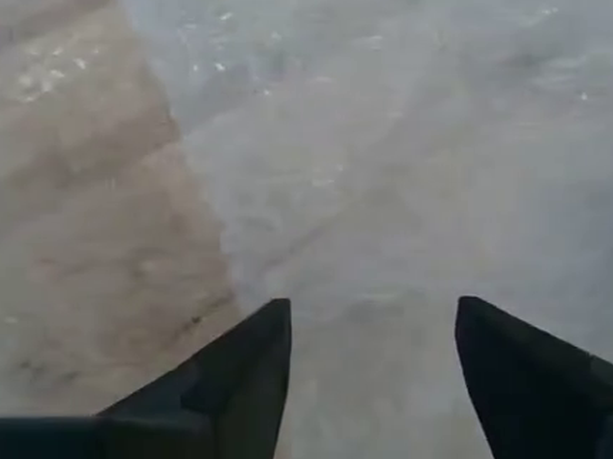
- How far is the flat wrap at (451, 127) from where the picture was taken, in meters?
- Approximately 0.157 meters.
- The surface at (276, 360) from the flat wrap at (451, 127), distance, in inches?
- Roughly 4.2 inches in a straight line.
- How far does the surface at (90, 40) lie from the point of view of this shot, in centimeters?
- Approximately 13.5 centimeters.
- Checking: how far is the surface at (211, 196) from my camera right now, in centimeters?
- Looks like 13.5 centimeters.
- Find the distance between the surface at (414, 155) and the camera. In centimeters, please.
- It's about 15.2 centimeters away.
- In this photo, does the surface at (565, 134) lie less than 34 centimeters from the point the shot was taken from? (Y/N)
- Y.
